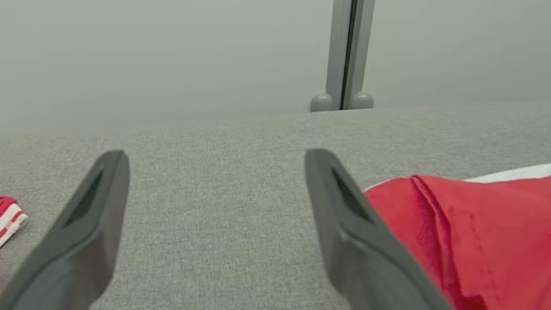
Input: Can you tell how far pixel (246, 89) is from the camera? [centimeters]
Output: I'd say 76.8 centimeters.
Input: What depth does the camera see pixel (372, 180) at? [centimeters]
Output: About 33.8 centimeters.
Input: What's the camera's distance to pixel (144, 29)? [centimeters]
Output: I'd say 68.3 centimeters.
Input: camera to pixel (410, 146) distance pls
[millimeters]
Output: Pixel (410, 146) sits about 389 millimeters away.
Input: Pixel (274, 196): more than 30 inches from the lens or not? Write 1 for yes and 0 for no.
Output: 0
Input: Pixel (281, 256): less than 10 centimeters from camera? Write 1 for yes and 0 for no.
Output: 0
